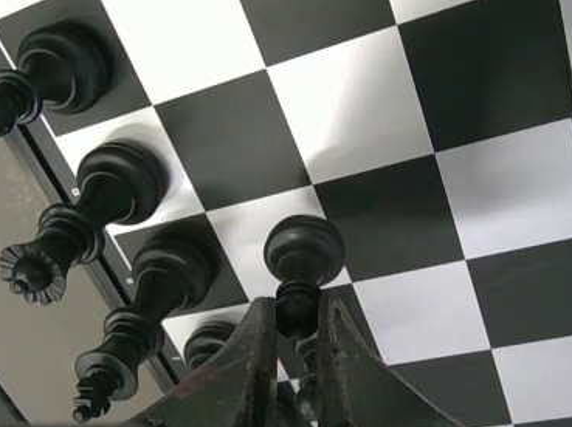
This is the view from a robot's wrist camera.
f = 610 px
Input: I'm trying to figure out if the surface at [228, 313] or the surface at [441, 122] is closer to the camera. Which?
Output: the surface at [441, 122]
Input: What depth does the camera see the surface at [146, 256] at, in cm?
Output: 18.8 centimeters
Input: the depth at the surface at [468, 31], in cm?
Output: 14.5 centimeters
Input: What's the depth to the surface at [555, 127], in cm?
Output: 15.1 centimeters
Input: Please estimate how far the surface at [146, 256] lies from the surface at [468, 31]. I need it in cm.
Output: 11.2 centimeters
